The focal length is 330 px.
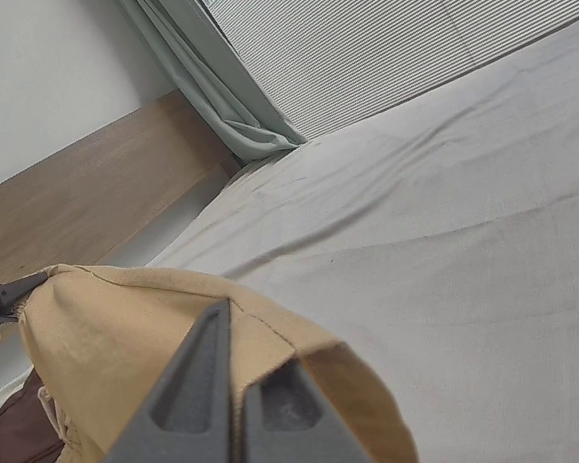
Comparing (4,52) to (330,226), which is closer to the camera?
(330,226)

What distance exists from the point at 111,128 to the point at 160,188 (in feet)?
0.983

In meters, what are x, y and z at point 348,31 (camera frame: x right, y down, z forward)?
(0.227, -0.662, 0.987)

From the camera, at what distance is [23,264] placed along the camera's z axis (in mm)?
806

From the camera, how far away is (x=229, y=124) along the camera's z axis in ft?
4.098

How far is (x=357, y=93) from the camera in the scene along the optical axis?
1117 mm

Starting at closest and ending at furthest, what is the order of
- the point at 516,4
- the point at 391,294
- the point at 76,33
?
1. the point at 391,294
2. the point at 516,4
3. the point at 76,33

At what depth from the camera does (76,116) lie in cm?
101.6

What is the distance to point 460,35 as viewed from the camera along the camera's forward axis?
86.5 centimetres

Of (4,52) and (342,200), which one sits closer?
(342,200)

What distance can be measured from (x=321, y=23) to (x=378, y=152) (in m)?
0.571

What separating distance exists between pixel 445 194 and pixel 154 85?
4.236 ft

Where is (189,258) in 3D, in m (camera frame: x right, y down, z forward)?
(-0.265, 0.079, 0.879)

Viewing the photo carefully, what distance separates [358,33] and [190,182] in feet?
2.818

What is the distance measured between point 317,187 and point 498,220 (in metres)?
0.494

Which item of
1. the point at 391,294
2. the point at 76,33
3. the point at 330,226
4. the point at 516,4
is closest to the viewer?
the point at 391,294

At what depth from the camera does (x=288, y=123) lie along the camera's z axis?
126.6 centimetres

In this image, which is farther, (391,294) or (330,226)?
(330,226)

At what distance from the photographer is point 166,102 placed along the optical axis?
4.111 ft

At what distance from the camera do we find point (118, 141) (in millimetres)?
1081

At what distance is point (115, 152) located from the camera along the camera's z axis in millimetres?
1070

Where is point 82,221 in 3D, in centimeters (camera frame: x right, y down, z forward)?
(-67.0, -0.1, 95.6)

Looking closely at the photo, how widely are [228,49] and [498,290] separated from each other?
1167 mm
